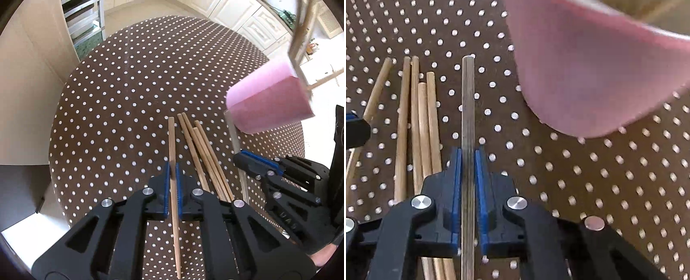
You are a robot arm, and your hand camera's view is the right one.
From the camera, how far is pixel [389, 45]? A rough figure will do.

148 millimeters

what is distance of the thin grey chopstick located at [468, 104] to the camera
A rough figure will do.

126 millimeters

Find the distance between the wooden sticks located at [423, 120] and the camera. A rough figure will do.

136 millimeters

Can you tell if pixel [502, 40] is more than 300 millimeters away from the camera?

no

